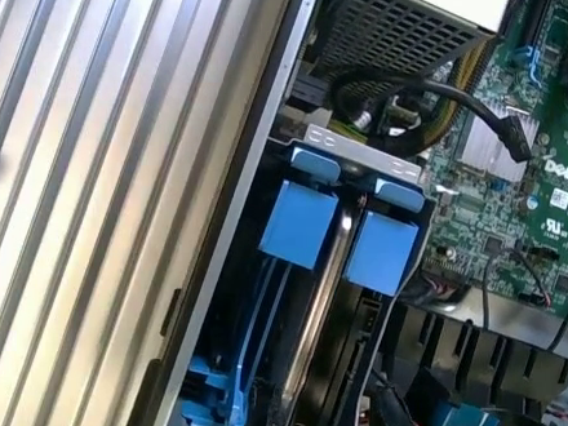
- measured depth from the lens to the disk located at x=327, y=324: 186 millimetres
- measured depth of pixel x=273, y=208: 175 millimetres
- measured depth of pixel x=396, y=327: 252 millimetres
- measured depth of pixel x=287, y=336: 193 millimetres
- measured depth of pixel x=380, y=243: 182 millimetres
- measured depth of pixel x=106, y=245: 322 millimetres
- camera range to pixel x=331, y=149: 177 millimetres
